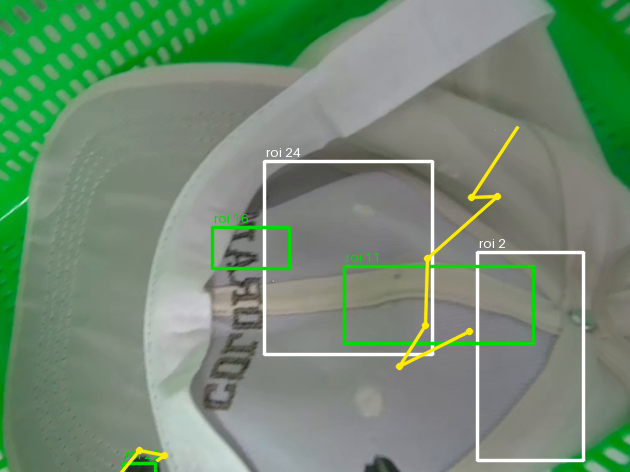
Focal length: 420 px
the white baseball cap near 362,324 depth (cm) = 14.1
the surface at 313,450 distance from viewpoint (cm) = 14.1
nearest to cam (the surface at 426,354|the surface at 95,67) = surface at 426,354
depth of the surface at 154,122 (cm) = 16.8
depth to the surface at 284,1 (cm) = 19.7
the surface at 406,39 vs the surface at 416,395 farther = surface at 406,39
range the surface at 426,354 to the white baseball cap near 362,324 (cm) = 2.1
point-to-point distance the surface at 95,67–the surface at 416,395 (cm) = 17.1
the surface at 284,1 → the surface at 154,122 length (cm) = 8.4
